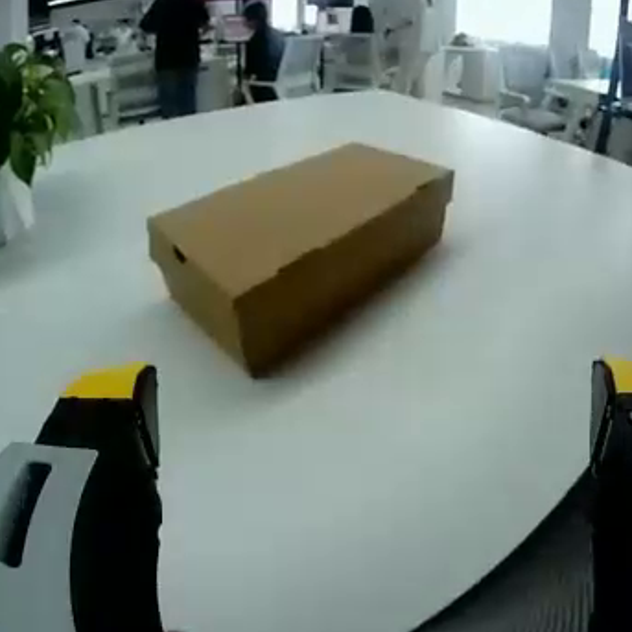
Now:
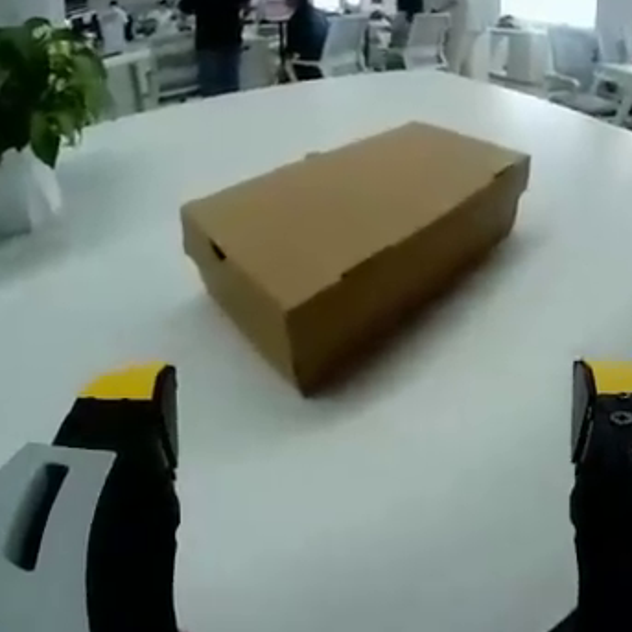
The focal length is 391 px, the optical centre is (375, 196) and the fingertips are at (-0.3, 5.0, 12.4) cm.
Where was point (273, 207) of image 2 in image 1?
[226, 217]
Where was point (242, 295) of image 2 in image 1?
[201, 295]
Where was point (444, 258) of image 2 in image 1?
[373, 261]
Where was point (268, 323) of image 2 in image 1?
[221, 314]
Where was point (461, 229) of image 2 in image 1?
[387, 235]
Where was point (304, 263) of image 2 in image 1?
[250, 259]
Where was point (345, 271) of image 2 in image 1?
[281, 268]
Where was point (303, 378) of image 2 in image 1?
[251, 361]
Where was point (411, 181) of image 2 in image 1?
[344, 194]
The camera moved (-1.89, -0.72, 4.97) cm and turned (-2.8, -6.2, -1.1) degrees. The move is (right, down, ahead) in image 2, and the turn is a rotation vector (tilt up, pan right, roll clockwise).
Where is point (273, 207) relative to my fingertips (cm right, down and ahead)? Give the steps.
Match in image 1: (226, 217)
Lens distortion: too large to triangulate
Depth ~ 28.7 cm
Right of the camera ~ -7.7 cm
Down from the camera ~ 0.8 cm
Offset = (right, down, depth) - fingertips = (-7.7, 0.8, 28.7) - (-0.3, 5.0, 12.4) = (-7.4, -4.2, 16.3) cm
Between the fingers? no
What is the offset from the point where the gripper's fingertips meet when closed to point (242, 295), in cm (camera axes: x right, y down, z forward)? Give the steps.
Match in image 1: (201, 295)
Lens distortion: too large to triangulate
Depth ~ 23.8 cm
Right of the camera ~ -8.7 cm
Down from the camera ~ 6.5 cm
Offset = (right, down, depth) - fingertips = (-8.7, 6.5, 23.8) - (-0.3, 5.0, 12.4) = (-8.4, 1.5, 11.4) cm
Between the fingers? no
